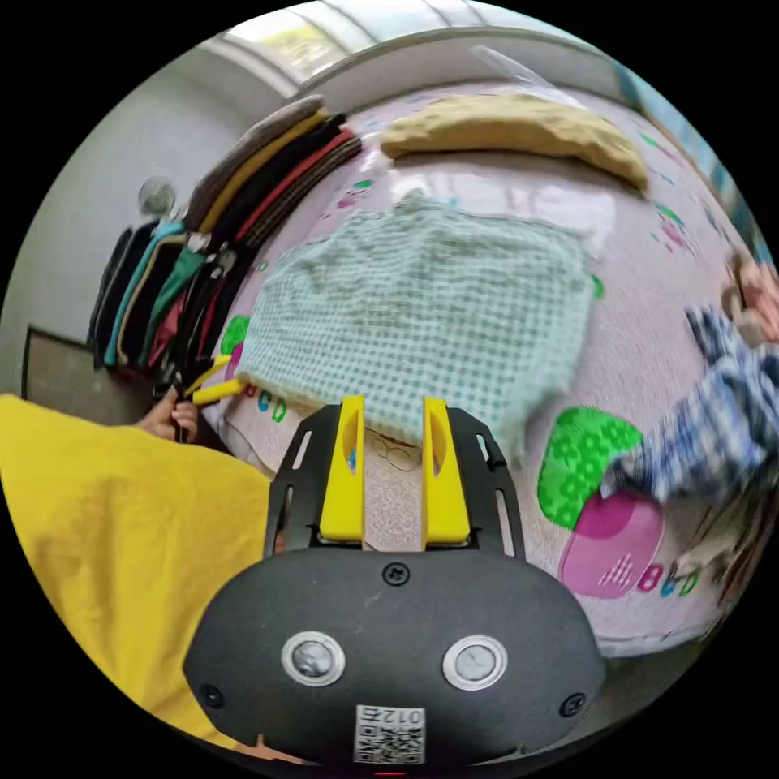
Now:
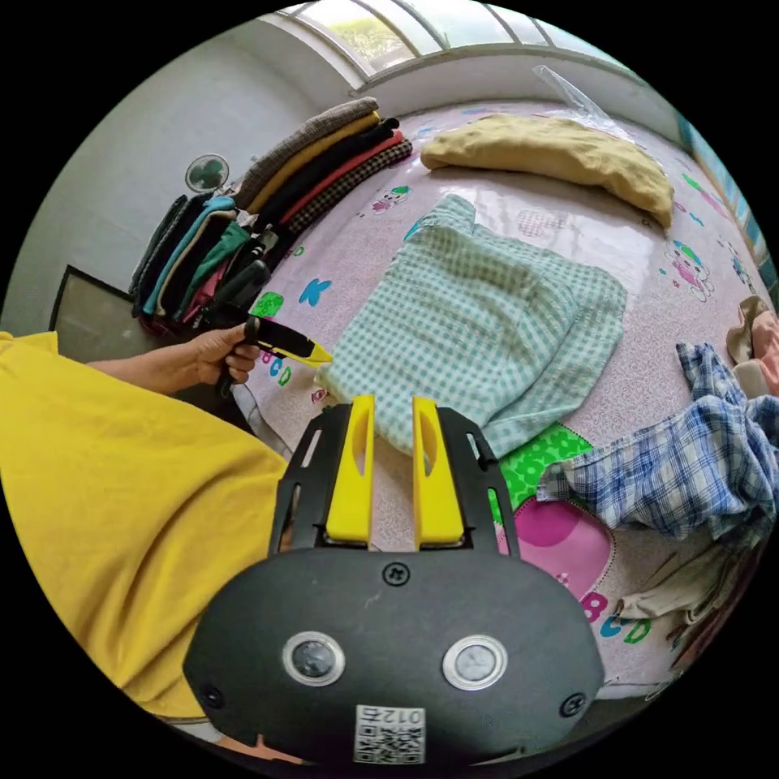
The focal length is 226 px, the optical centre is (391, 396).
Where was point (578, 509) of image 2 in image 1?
[634, 493]
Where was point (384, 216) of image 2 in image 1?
[352, 212]
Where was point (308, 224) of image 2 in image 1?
[266, 236]
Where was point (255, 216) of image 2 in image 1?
[208, 237]
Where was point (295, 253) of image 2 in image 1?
[259, 268]
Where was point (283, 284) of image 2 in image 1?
[252, 303]
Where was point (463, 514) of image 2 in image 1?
on the gripper
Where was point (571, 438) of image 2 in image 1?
[618, 424]
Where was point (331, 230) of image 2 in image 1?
[294, 237]
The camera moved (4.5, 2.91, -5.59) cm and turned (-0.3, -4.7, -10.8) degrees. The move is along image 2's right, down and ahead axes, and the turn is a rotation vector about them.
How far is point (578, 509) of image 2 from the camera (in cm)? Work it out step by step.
Match in image 1: (634, 493)
Lens distortion: too large to triangulate
Depth ≈ 17.5 cm
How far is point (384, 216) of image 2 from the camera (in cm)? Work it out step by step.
Match in image 1: (352, 212)
Lens distortion: too large to triangulate
Depth ≈ 47.1 cm
